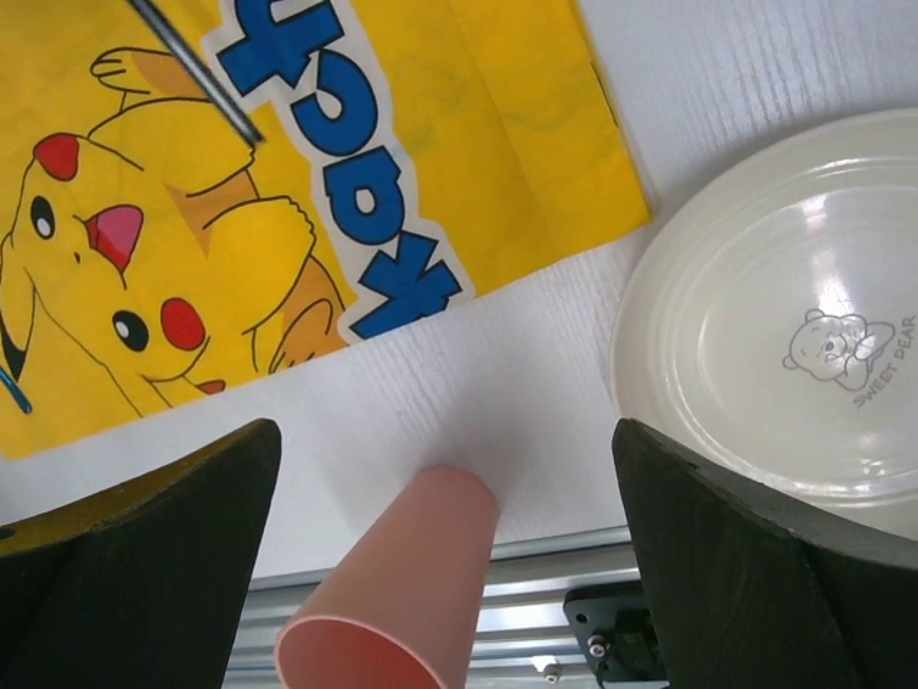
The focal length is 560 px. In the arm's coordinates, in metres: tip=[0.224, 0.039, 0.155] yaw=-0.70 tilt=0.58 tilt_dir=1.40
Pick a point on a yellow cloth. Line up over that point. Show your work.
Yellow cloth: at (441, 157)
Where the gripper would land: (541, 285)
Gap right in the picture ≈ -0.051 m
Gap up in the picture ≈ 0.059 m
Picture right, in the arm's axes = (cos(yaw), sin(yaw)) = (cos(-0.70), sin(-0.70)) = (0.765, -0.644)
Picture up, in the arm's axes = (-sin(yaw), cos(yaw)) = (0.644, 0.765)
Move = gap right × picture right + gap up × picture up = -0.051 × (0.765, -0.644) + 0.059 × (0.644, 0.765) = (-0.001, 0.078) m
Target = tip + move = (0.224, 0.039) + (-0.001, 0.078) = (0.223, 0.117) m
Length of the move = √((-0.001)² + 0.078²) = 0.078 m
Already lined up (within 0.02 m)? 0.078 ≥ 0.02, so no
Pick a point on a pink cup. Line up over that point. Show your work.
Pink cup: at (390, 620)
Where the gripper would land: (541, 285)
Gap right in the picture ≈ -0.034 m
Gap up in the picture ≈ -0.113 m
Picture right, in the arm's axes = (cos(yaw), sin(yaw)) = (cos(-0.70), sin(-0.70)) = (0.765, -0.644)
Picture up, in the arm's axes = (-sin(yaw), cos(yaw)) = (0.644, 0.765)
Move = gap right × picture right + gap up × picture up = -0.034 × (0.765, -0.644) + (-0.113) × (0.644, 0.765) = (-0.099, -0.065) m
Target = tip + move = (0.224, 0.039) + (-0.099, -0.065) = (0.125, -0.026) m
Length of the move = √((-0.099)² + (-0.065)²) = 0.118 m
Already lined up (within 0.02 m)? 0.118 ≥ 0.02, so no
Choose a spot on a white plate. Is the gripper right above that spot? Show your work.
White plate: at (766, 338)
Where the gripper would land: (541, 285)
Gap right in the picture ≈ 0.105 m
Gap up in the picture ≈ -0.014 m
Picture right, in the arm's axes = (cos(yaw), sin(yaw)) = (cos(-0.70), sin(-0.70)) = (0.765, -0.644)
Picture up, in the arm's axes = (-sin(yaw), cos(yaw)) = (0.644, 0.765)
Move = gap right × picture right + gap up × picture up = 0.105 × (0.765, -0.644) + (-0.014) × (0.644, 0.765) = (0.071, -0.078) m
Target = tip + move = (0.224, 0.039) + (0.071, -0.078) = (0.295, -0.039) m
Length of the move = √(0.071² + (-0.078)²) = 0.105 m
Lined up (within 0.02 m)? 0.105 ≥ 0.02, so no
